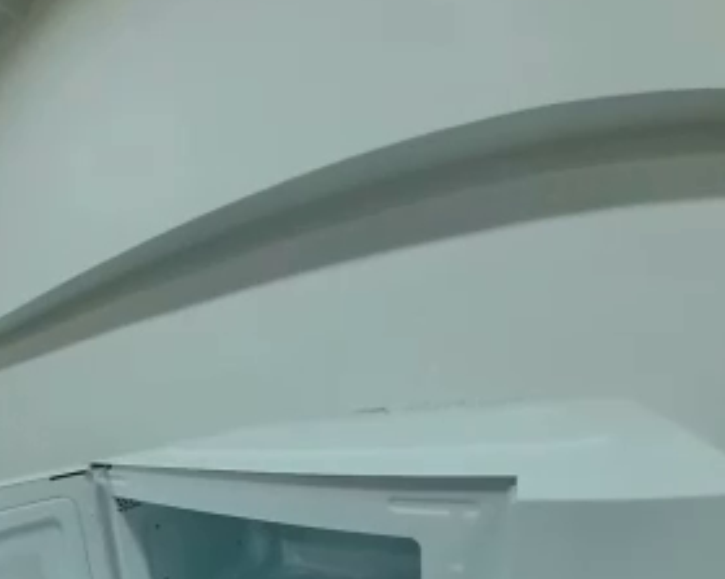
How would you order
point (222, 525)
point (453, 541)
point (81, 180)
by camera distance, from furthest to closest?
point (81, 180), point (222, 525), point (453, 541)

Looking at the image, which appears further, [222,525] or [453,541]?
[222,525]

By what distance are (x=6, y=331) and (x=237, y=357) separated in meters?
1.210

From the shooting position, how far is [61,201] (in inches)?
42.17

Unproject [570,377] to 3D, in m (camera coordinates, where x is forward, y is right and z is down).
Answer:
(0.816, 0.432, 0.155)

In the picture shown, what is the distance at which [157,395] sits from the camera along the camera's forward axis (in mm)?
1031

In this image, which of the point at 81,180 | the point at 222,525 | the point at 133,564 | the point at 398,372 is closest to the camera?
the point at 133,564

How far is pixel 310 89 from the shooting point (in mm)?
889

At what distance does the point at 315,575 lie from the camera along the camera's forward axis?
0.429 meters

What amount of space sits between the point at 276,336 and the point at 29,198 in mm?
1089

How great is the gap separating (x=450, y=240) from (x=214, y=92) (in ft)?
2.185

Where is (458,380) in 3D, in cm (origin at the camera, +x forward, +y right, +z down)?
(86.6, 21.1, 18.5)

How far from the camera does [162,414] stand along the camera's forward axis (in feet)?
3.340

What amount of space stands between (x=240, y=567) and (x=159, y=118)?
1104 mm

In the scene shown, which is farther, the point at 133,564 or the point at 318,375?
the point at 318,375

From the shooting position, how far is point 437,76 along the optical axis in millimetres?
823

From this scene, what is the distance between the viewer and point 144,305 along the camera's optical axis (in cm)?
108.5

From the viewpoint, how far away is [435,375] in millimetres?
878

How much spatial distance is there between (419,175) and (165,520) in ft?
2.807

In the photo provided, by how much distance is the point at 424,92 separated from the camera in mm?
824

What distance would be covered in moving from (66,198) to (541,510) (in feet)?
4.655

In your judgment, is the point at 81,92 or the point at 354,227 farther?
the point at 81,92

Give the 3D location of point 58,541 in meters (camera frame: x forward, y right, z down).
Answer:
(0.216, -0.250, 0.208)
